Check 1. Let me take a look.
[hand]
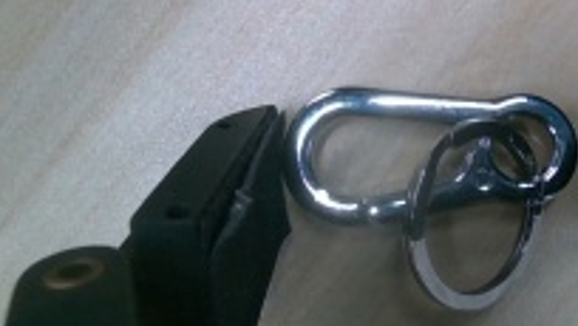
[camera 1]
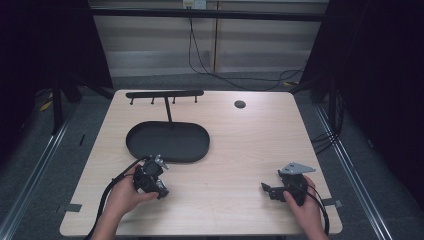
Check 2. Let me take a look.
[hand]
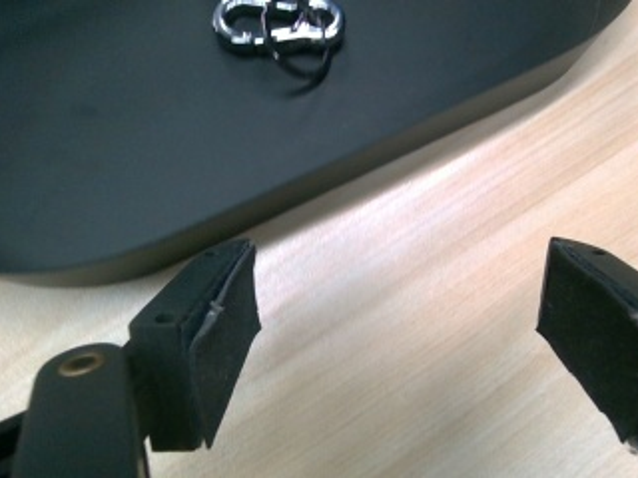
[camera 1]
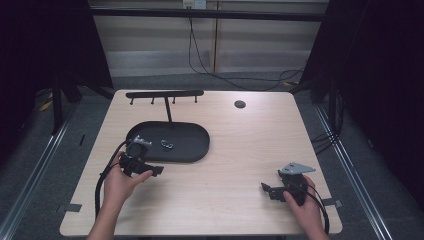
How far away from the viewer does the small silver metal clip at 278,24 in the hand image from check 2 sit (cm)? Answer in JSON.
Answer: {"answer_cm": 16.8}
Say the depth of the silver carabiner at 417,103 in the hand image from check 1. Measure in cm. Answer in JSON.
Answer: {"answer_cm": 10.4}
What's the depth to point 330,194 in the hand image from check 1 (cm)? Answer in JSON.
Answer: {"answer_cm": 10.8}
